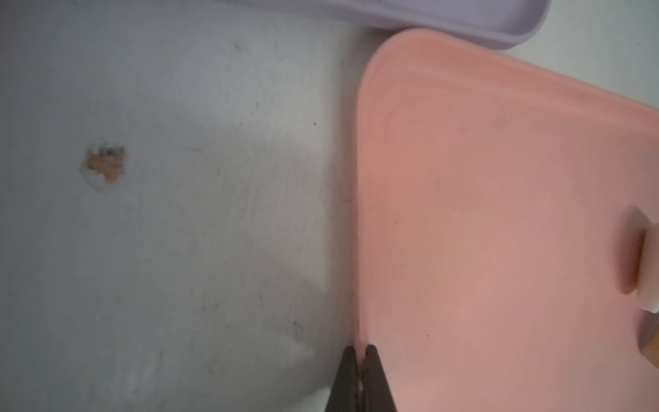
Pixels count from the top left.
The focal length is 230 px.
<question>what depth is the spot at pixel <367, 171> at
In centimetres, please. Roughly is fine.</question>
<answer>10 centimetres</answer>
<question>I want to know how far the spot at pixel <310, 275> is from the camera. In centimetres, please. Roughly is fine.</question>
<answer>10 centimetres</answer>
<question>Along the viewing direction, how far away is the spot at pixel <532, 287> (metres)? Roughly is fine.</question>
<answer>0.13 metres</answer>
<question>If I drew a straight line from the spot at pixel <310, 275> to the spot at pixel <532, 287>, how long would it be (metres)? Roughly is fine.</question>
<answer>0.13 metres</answer>
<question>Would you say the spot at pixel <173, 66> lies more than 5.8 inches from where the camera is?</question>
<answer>No</answer>
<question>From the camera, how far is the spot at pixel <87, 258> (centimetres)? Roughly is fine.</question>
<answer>7 centimetres</answer>
